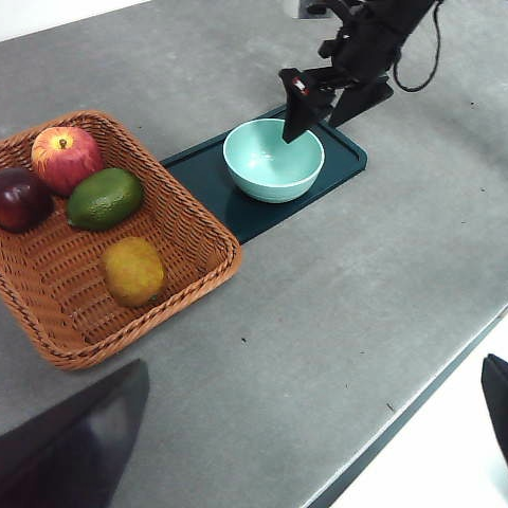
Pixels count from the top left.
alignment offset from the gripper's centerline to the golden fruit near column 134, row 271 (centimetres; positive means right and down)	-17.4, 10.4
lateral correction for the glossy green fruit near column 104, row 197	left
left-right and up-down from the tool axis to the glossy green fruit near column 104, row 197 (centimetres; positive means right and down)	-22.3, 4.9
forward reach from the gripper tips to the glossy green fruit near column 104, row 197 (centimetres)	38.6
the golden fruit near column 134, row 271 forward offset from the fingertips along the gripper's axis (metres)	0.317
